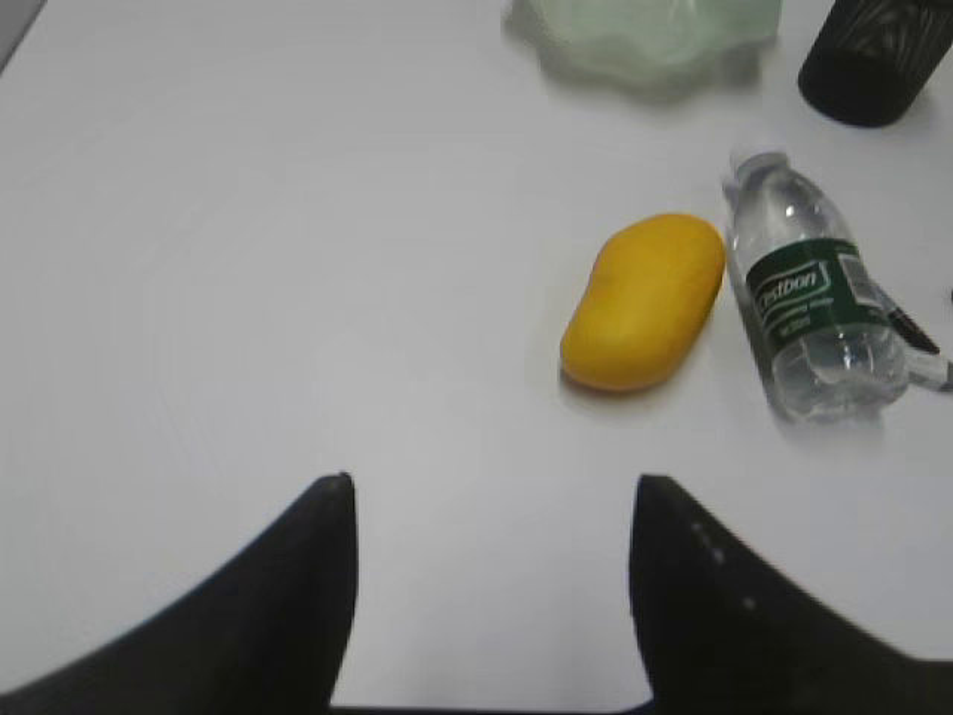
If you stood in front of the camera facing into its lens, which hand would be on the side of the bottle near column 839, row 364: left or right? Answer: Left
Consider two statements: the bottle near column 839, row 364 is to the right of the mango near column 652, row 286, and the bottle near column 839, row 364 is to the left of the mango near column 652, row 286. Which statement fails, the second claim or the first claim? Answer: The second claim
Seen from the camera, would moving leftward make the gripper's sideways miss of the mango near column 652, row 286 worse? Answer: Yes
